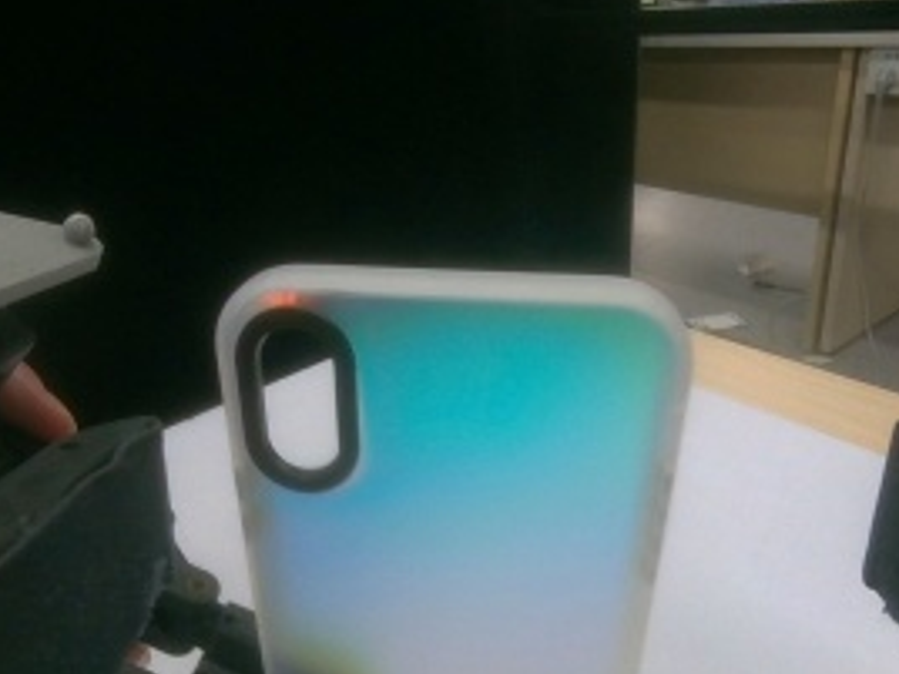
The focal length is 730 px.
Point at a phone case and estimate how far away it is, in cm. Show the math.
Position in the image: (451, 551)
Endpoints: (246, 526), (659, 533)
Size in pixels = √((659 − 246)² + (533 − 526)²) = 413 px
Physical size ≈ 7.0 cm
Distance = focal length × physical size / size in pixels = 730 × 7.0 / 413 = 12.4 cm
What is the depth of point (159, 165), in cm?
101.6
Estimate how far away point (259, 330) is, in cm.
10.9
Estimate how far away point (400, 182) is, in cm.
139.5
